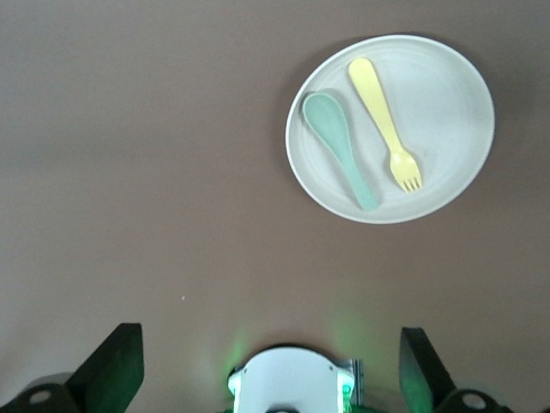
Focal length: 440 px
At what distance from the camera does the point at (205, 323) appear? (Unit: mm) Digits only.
613
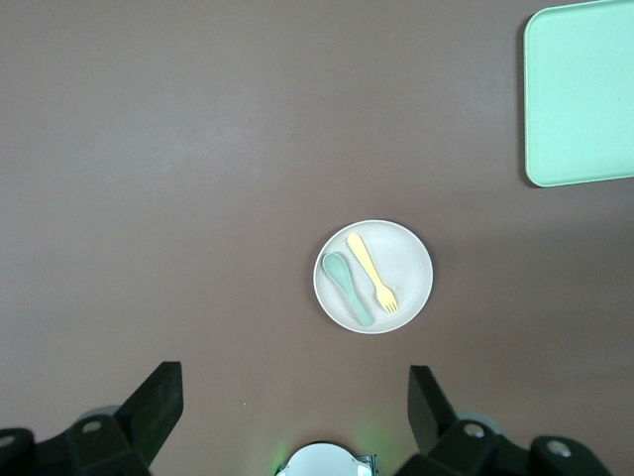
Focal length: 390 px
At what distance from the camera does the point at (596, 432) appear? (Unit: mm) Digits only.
720
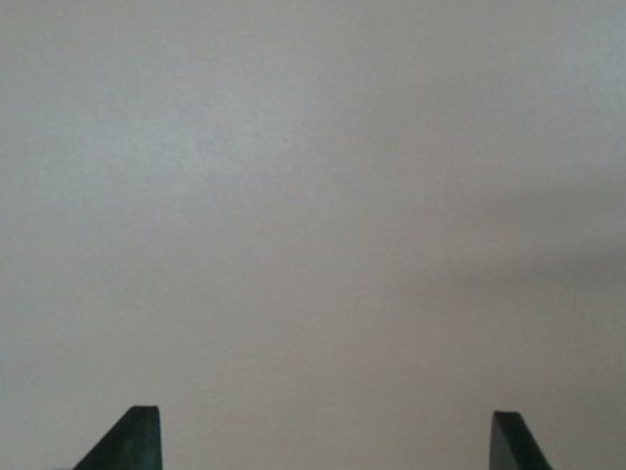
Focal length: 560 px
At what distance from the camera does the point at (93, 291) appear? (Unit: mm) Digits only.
674
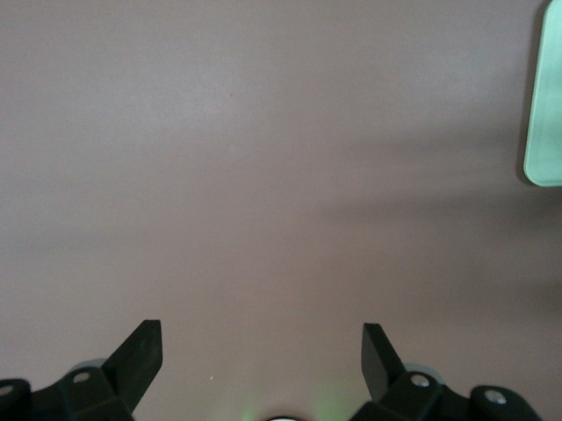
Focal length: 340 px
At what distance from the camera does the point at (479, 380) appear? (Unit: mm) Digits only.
618
